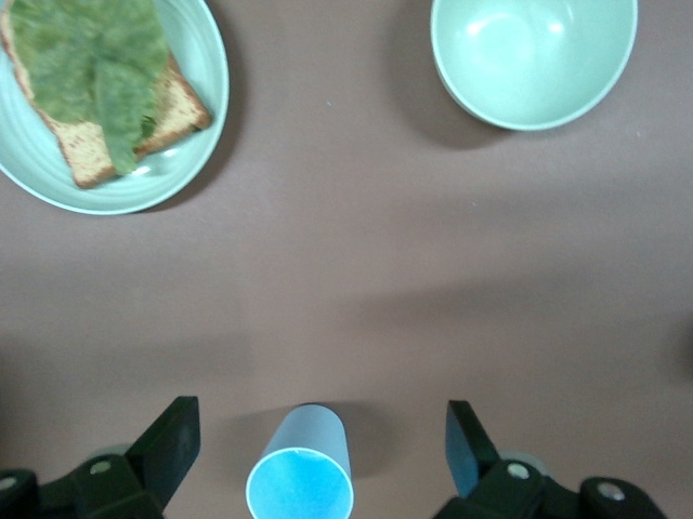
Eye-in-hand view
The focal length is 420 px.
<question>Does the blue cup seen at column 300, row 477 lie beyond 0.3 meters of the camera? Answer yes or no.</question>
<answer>Yes.</answer>
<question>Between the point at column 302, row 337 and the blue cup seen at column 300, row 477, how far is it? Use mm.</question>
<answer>120 millimeters.</answer>
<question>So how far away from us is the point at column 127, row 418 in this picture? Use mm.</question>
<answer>375 millimeters.</answer>
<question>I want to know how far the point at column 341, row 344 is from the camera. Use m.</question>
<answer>0.36 meters.</answer>
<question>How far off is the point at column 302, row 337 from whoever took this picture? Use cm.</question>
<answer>36 centimeters.</answer>
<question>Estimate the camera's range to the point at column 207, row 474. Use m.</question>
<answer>0.39 meters.</answer>
